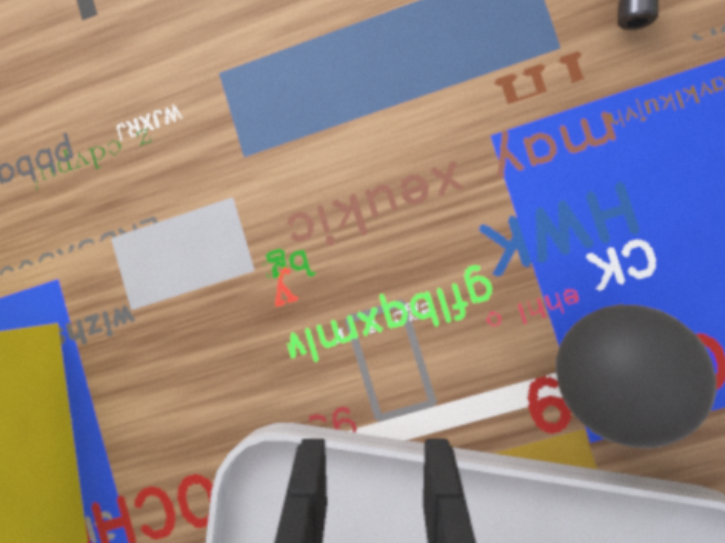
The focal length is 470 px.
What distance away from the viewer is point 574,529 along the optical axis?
16.4 cm

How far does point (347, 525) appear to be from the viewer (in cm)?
17.3

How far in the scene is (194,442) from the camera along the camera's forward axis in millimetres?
183

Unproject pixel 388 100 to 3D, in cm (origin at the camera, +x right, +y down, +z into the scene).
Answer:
(1.0, -6.4, 17.4)

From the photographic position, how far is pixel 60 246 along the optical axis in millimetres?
190

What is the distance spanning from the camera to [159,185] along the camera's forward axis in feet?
0.61

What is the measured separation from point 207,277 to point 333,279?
49 mm

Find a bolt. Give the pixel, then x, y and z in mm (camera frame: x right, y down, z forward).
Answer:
[638,0], at (91, -90, 153)

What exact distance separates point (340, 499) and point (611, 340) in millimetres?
109

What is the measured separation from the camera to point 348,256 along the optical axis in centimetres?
17.6

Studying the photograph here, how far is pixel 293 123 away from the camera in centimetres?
17.9

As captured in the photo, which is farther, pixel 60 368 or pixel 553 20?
pixel 60 368

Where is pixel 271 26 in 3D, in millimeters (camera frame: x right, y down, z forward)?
(-35, -94, 180)

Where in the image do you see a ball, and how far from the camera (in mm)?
(636, 376), 125 mm

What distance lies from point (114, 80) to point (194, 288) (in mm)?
89

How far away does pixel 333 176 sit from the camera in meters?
0.18

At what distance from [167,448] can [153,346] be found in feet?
0.13
